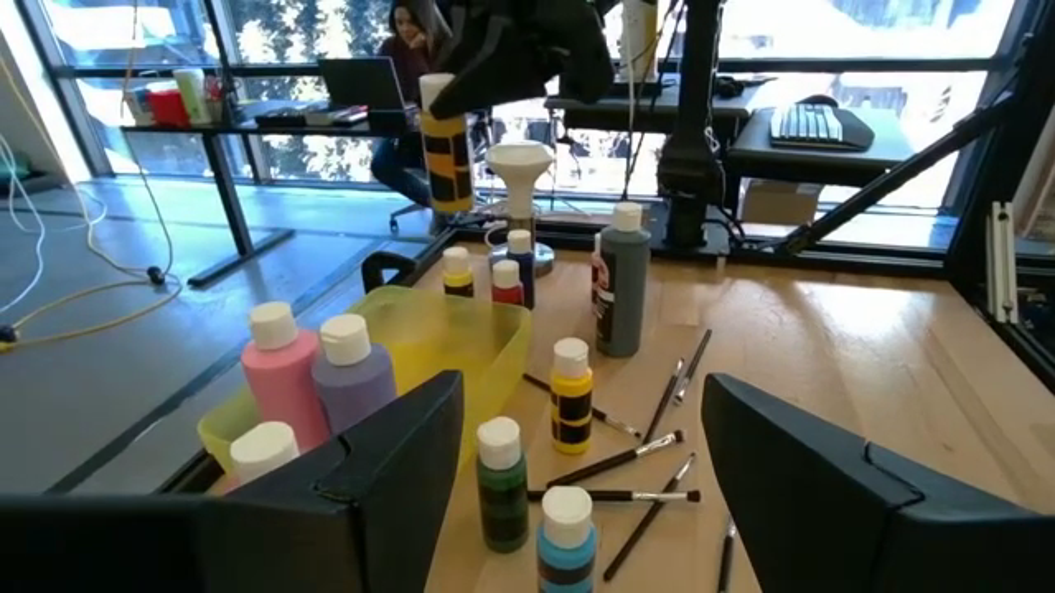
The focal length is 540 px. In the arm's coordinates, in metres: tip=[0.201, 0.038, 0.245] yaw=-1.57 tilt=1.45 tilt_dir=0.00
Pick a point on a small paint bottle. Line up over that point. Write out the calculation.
Small paint bottle: pixel (500, 458)
Where the gripper would land: below the image
Error right in the image ~ -0.032 m
Error up in the image ~ 0.165 m
Image right, in the arm's axes = (cos(yaw), sin(yaw)) = (cos(-1.57), sin(-1.57)) = (0.001, -1.000)
Image up, in the arm's axes = (-sin(yaw), cos(yaw)) = (1.000, 0.001)
Move = error right * image right + error up * image up = -0.032 * (0.001, -1.000) + 0.165 * (1.000, 0.001) = (0.165, 0.032) m
Target = tip + move = (0.201, 0.038) + (0.165, 0.032) = (0.366, 0.070) m
Length of the move = sqrt(0.165**2 + 0.032**2) = 0.168 m
Lined up to begin with (within 0.02 m)? 0.168 >= 0.02, so no
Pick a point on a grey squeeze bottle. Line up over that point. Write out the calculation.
Grey squeeze bottle: pixel (623, 238)
Where the gripper would land: below the image
Error right in the image ~ 0.076 m
Error up in the image ~ 0.404 m
Image right, in the arm's axes = (cos(yaw), sin(yaw)) = (cos(-1.57), sin(-1.57)) = (0.001, -1.000)
Image up, in the arm's axes = (-sin(yaw), cos(yaw)) = (1.000, 0.001)
Move = error right * image right + error up * image up = 0.076 * (0.001, -1.000) + 0.404 * (1.000, 0.001) = (0.404, -0.076) m
Target = tip + move = (0.201, 0.038) + (0.404, -0.076) = (0.605, -0.038) m
Length of the move = sqrt(0.404**2 + (-0.076)**2) = 0.411 m
Lined up to begin with (within 0.02 m)? 0.411 >= 0.02, so no
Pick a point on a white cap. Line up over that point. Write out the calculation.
White cap: pixel (566, 499)
Where the gripper would land: below the image
Error right in the image ~ 0.007 m
Error up in the image ~ 0.121 m
Image right, in the arm's axes = (cos(yaw), sin(yaw)) = (cos(-1.57), sin(-1.57)) = (0.001, -1.000)
Image up, in the arm's axes = (-sin(yaw), cos(yaw)) = (1.000, 0.001)
Move = error right * image right + error up * image up = 0.007 * (0.001, -1.000) + 0.121 * (1.000, 0.001) = (0.121, -0.007) m
Target = tip + move = (0.201, 0.038) + (0.121, -0.007) = (0.322, 0.031) m
Length of the move = sqrt(0.121**2 + (-0.007)**2) = 0.121 m
Lined up to begin with (within 0.02 m)? 0.121 >= 0.02, so no
